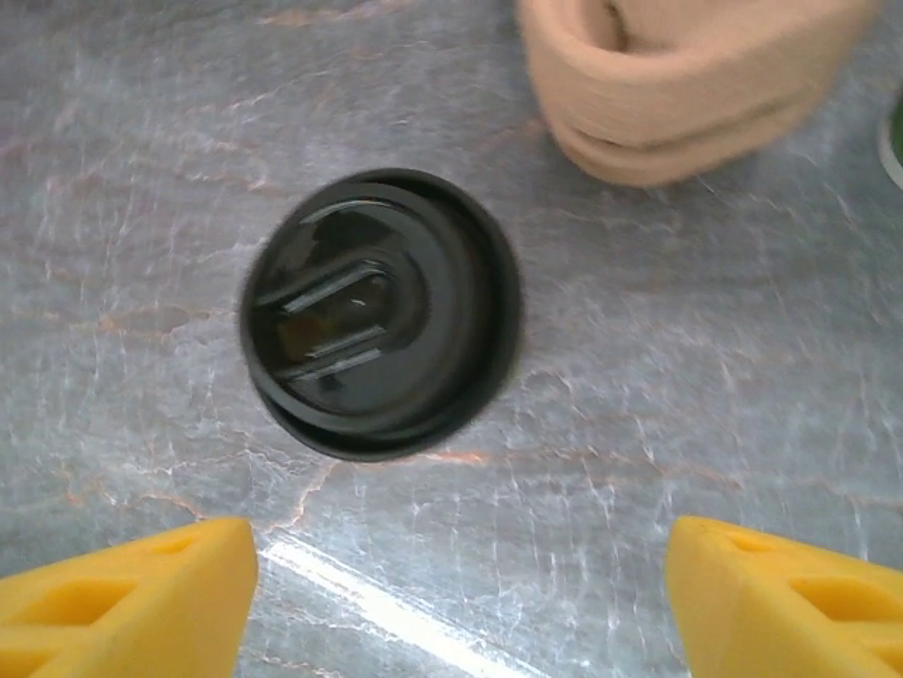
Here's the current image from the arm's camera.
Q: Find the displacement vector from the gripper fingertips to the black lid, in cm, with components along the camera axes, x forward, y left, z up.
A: [6.0, 2.2, 4.1]
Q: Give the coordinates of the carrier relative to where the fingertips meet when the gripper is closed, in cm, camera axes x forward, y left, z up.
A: [6.2, -6.6, 10.8]
